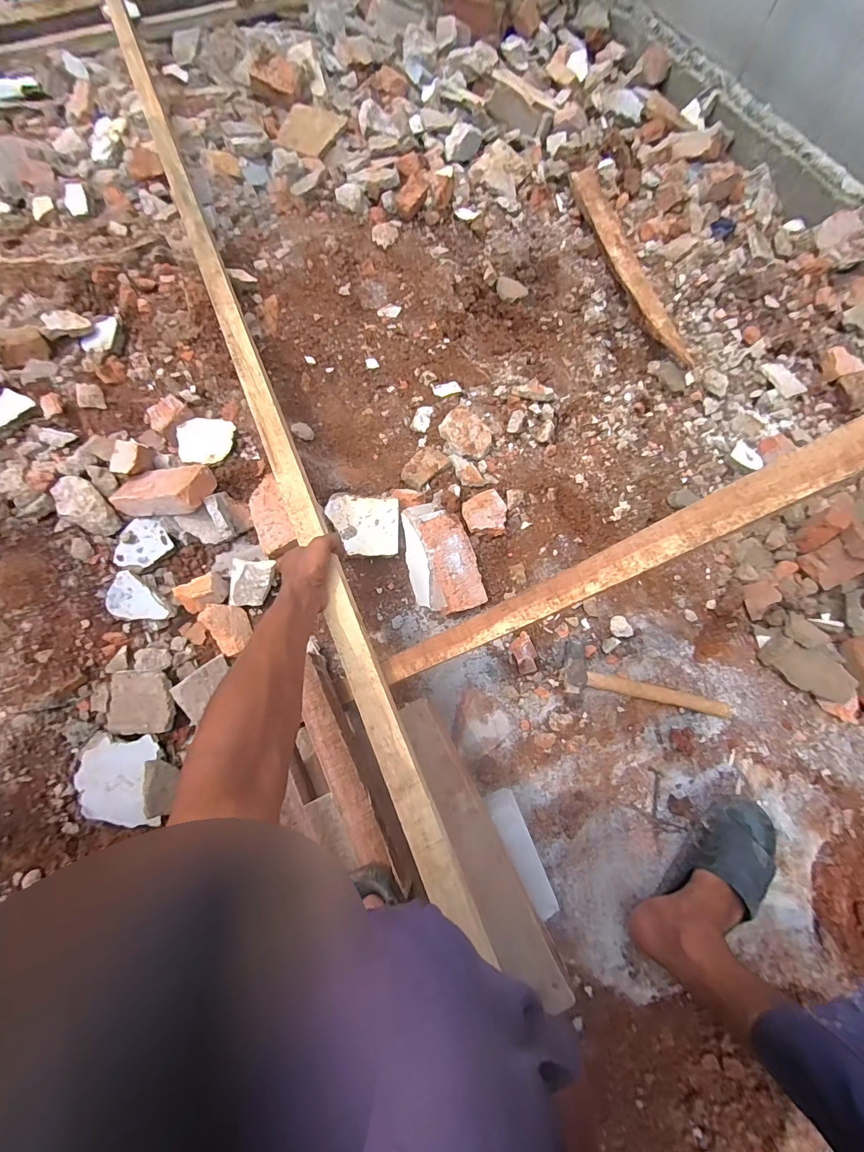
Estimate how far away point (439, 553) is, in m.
0.725
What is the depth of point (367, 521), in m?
0.758
